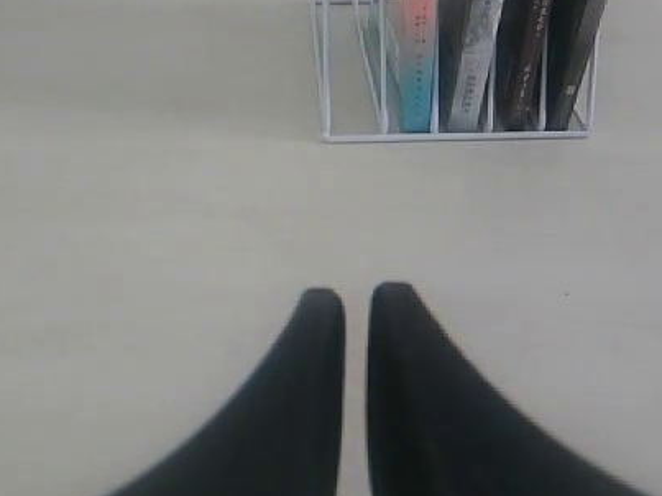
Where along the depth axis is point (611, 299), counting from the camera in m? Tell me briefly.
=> I'd say 0.380 meters.
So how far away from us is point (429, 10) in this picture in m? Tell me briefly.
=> Depth: 0.424 meters.
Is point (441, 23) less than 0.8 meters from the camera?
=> yes
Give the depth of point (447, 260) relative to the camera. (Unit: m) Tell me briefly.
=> I'd estimate 0.398 meters.
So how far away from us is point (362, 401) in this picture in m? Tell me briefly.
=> Looks like 0.344 meters.
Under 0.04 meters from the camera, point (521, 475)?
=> no
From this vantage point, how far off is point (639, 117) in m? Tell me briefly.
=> Roughly 0.500 meters from the viewpoint.
